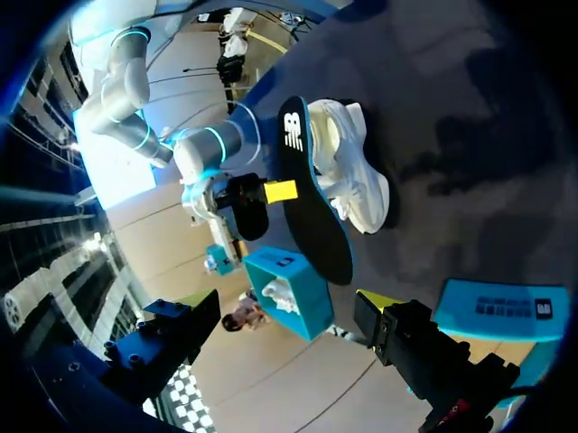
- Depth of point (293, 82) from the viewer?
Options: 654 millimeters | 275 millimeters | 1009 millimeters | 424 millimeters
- 424 millimeters
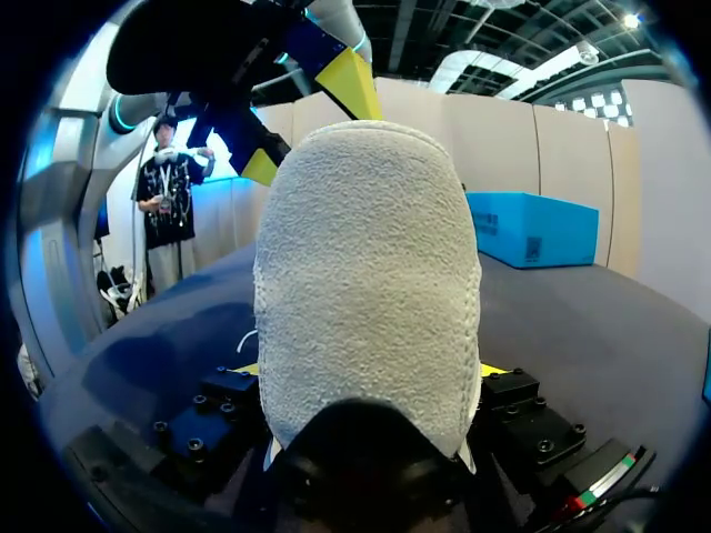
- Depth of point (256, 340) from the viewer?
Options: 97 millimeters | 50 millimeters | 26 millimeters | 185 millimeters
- 185 millimeters
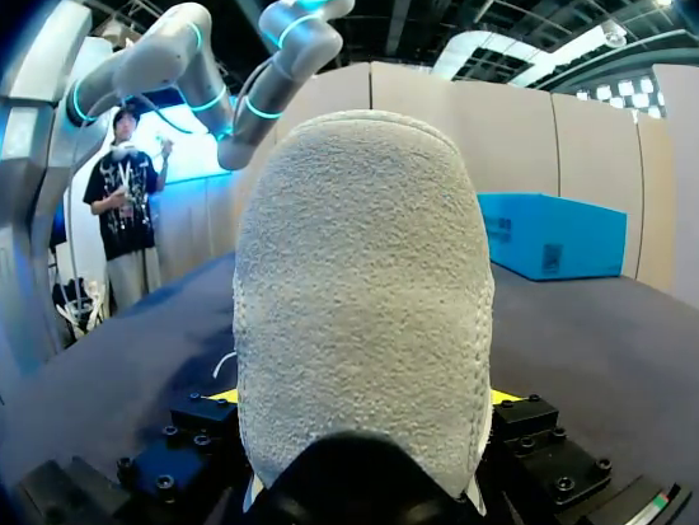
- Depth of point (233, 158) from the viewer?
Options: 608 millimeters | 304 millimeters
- 608 millimeters
